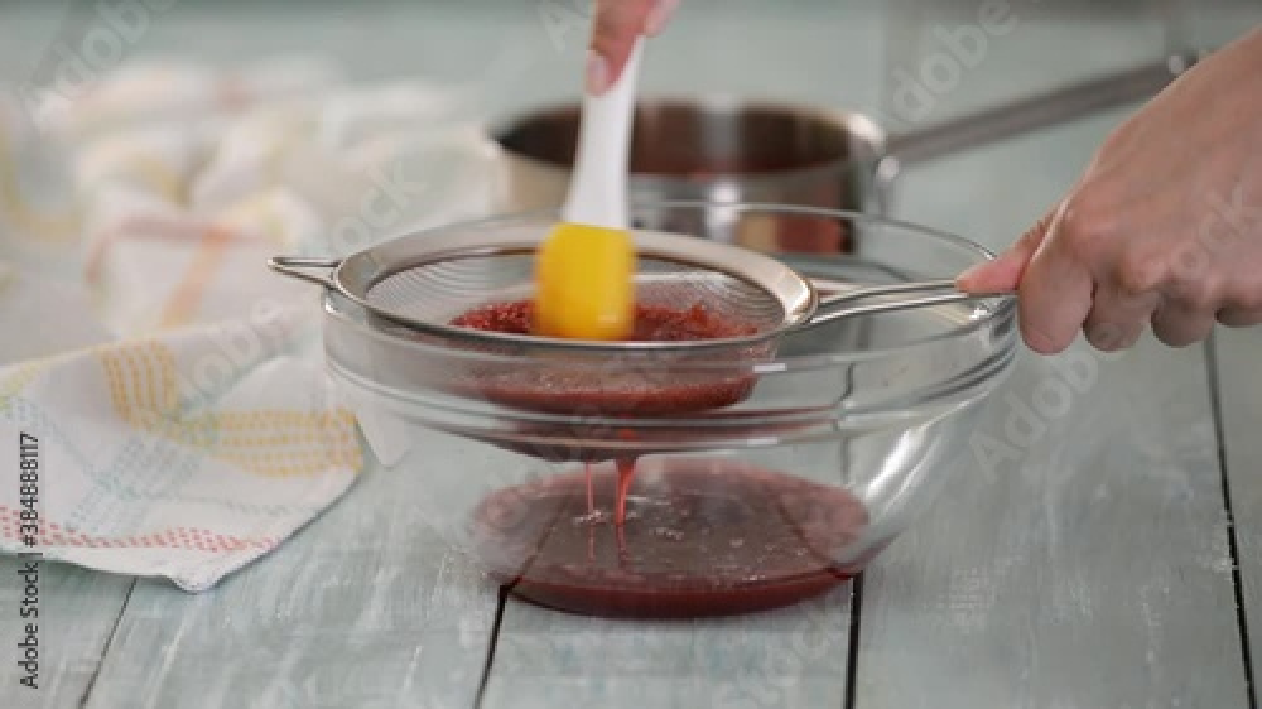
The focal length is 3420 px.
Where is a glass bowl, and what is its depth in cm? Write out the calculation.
Position in the image: (687, 430)
Edge pixels: (389, 465), (1000, 379)
Size in the image = sqrt((1000 - 389)^2 + (465 - 379)^2) = 617 px
Physical size: about 19.9 cm
Distance = focal length * physical size / size in the image = 3420 * 19.9 / 617 = 110.3 cm
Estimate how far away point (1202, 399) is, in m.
1.334
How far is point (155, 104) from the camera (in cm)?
171.6
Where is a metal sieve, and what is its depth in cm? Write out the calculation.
Position in the image: (662, 281)
Edge pixels: (273, 266), (990, 296)
Size in the image = sqrt((990 - 273)^2 + (296 - 266)^2) = 718 px
Physical size: about 24.3 cm
Distance = focal length * physical size / size in the image = 3420 * 24.3 / 718 = 115.7 cm
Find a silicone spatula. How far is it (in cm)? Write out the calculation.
Position in the image: (594, 228)
Edge pixels: (576, 336), (637, 41)
Size in the image = sqrt((637 - 576)^2 + (336 - 41)^2) = 301 px
Physical size: about 10.0 cm
Distance = focal length * physical size / size in the image = 3420 * 10.0 / 301 = 113.6 cm
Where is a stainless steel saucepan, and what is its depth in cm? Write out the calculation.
Position in the image: (786, 155)
Edge pixels: (508, 180), (1195, 59)
Size in the image = sqrt((1195 - 508)^2 + (180 - 59)^2) = 698 px
Physical size: about 30.6 cm
Distance = focal length * physical size / size in the image = 3420 * 30.6 / 698 = 149.9 cm
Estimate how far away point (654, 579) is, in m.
1.099
